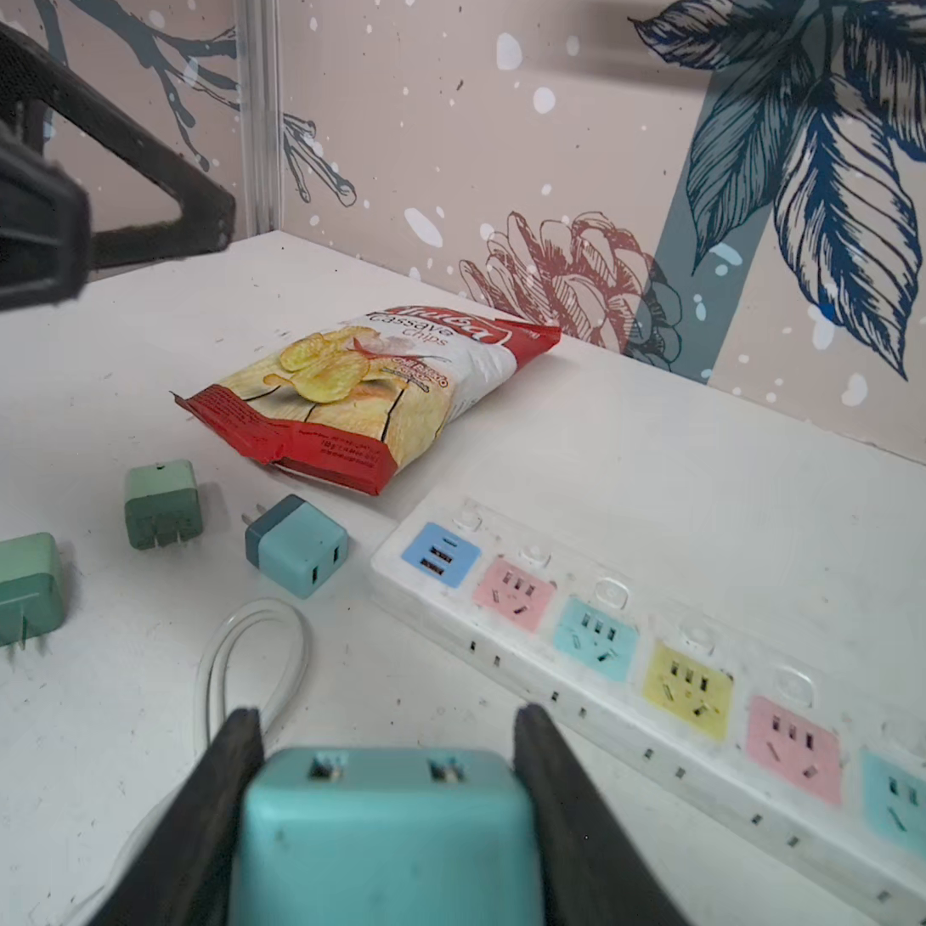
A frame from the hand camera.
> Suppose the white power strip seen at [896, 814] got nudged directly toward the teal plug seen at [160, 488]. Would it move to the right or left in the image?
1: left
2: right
1
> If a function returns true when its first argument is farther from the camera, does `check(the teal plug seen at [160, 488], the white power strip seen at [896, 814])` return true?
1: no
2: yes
2
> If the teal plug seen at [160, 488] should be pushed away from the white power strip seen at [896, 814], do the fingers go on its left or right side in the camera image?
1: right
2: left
1
